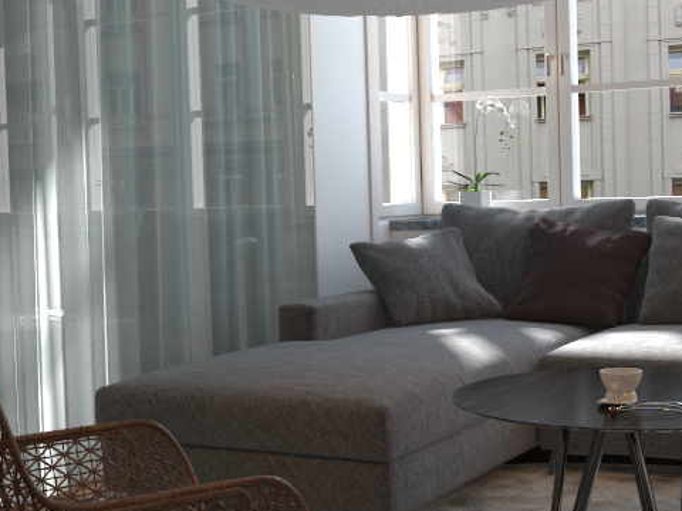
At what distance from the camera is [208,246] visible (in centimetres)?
446

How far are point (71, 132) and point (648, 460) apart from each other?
219cm

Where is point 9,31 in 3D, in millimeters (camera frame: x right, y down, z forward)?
(-949, -642, 3640)

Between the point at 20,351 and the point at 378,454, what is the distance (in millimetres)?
1154

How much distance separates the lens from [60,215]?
3.82m

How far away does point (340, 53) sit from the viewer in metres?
5.25

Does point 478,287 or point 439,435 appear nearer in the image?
point 439,435

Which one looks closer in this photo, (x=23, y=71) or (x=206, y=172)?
(x=23, y=71)

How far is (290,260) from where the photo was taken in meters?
4.92

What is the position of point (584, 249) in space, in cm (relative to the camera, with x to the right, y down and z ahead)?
(91, -2, 467)

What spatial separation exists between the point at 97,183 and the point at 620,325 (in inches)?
77.1

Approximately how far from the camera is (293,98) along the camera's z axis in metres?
4.94

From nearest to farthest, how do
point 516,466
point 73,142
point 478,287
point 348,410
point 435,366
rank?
1. point 348,410
2. point 435,366
3. point 73,142
4. point 516,466
5. point 478,287

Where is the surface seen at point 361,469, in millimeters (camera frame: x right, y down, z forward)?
(54, 550, 3238)

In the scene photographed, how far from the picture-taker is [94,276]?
13.0ft

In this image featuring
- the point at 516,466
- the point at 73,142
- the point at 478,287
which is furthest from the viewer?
the point at 478,287

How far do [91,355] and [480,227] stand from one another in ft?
5.84

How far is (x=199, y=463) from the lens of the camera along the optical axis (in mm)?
3498

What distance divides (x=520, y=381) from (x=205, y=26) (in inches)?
79.0

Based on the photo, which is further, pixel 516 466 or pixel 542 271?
pixel 542 271

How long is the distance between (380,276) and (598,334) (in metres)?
0.90

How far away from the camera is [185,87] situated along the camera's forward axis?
14.2ft

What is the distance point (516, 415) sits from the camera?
8.51 ft
